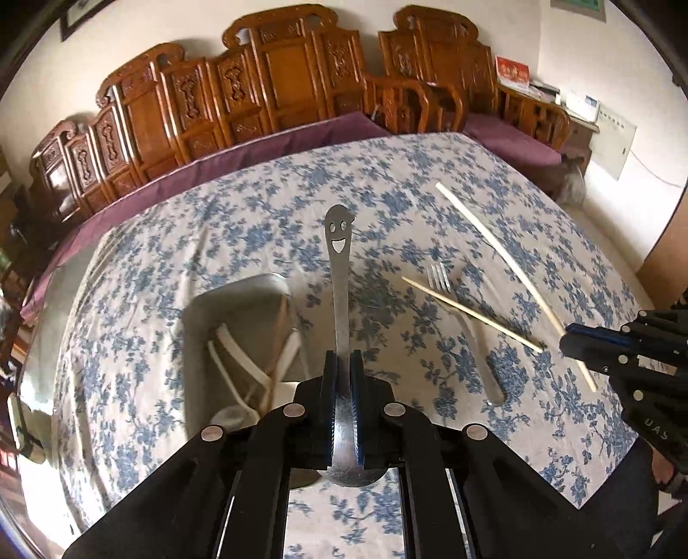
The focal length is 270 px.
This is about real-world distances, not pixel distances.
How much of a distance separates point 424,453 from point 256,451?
46mm

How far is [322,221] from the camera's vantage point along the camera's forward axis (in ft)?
1.317

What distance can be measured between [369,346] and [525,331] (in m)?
0.190

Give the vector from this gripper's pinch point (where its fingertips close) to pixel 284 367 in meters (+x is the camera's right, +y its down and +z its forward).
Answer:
(-0.060, 0.042, 0.129)

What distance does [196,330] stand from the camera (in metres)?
0.261

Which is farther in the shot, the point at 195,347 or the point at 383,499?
the point at 195,347

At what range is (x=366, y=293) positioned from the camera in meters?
0.313

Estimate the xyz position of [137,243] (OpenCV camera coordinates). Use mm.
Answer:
(-450, -108, 442)

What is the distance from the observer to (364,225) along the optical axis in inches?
15.21

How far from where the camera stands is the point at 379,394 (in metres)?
0.092

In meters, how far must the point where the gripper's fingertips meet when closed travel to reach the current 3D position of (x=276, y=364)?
0.152

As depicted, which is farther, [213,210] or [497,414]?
[213,210]

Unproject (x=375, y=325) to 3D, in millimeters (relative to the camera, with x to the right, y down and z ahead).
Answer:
(34, 36, 287)

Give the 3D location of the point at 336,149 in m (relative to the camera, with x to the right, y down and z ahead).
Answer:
(-0.016, -0.341, 0.564)

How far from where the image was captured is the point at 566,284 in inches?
11.42

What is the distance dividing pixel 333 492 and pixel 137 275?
18.39 inches

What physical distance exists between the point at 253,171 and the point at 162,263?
0.975ft

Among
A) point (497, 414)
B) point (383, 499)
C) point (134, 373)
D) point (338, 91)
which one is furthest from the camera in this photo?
point (338, 91)

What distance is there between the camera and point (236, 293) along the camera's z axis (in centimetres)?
27.8

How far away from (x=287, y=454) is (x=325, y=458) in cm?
1.1

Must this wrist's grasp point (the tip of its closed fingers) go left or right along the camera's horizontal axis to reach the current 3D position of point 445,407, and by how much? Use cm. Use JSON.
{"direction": "right", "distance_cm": 9.9}

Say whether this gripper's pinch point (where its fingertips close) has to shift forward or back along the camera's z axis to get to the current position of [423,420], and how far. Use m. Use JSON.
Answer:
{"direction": "back", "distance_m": 0.057}

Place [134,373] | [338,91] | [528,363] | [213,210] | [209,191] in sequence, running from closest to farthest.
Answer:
[528,363], [134,373], [213,210], [209,191], [338,91]

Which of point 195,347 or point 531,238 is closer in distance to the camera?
point 195,347

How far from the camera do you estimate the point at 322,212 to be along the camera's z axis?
0.414 meters

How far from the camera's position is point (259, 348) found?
0.279 metres

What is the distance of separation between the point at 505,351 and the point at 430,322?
0.095 metres
